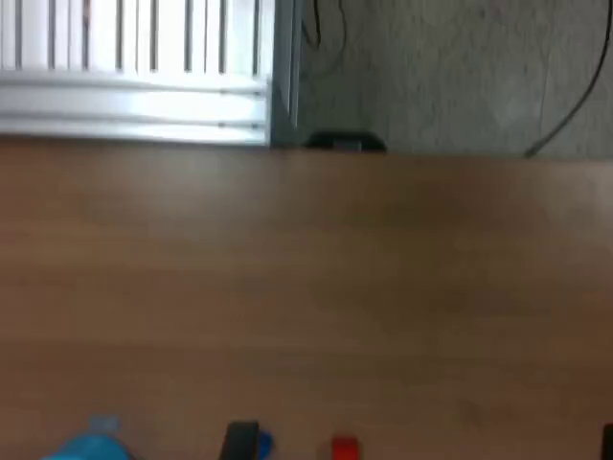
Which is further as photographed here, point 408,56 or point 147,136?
point 408,56

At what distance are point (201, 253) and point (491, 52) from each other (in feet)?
3.111

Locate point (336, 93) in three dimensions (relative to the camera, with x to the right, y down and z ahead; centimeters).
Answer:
(6.8, -30.5, 129.0)

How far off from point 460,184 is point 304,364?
0.240m

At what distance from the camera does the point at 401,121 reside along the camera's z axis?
50.91 inches

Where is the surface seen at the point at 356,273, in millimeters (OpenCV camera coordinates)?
(52, 42, 589)

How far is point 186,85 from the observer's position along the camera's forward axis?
50.5 centimetres

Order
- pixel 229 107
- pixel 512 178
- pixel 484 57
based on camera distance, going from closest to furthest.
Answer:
pixel 229 107
pixel 512 178
pixel 484 57

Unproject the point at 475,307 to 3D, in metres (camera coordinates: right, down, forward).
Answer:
(0.171, 0.076, 0.591)

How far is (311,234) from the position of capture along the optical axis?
23.07 inches

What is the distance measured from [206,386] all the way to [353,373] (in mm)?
152

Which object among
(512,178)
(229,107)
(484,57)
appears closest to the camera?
(229,107)

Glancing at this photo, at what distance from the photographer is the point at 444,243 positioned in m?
0.585

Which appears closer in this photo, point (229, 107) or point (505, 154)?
point (229, 107)

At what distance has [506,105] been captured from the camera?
128.7 centimetres

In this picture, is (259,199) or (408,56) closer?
(259,199)

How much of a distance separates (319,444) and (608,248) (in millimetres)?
350

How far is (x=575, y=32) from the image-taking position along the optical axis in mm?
1273

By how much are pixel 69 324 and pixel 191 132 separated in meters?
0.243

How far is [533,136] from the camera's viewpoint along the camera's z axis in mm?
1292

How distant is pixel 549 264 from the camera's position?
0.585 m

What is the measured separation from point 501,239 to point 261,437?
12.42 inches

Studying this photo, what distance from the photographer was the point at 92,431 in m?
0.613
